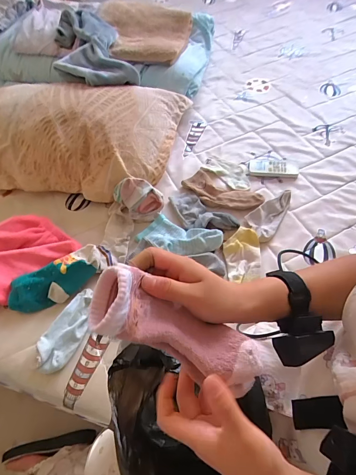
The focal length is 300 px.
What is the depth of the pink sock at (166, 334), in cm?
27.4
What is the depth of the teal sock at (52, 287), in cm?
62.6
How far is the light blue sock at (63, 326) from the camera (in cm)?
57.6
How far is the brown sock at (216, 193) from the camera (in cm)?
76.3
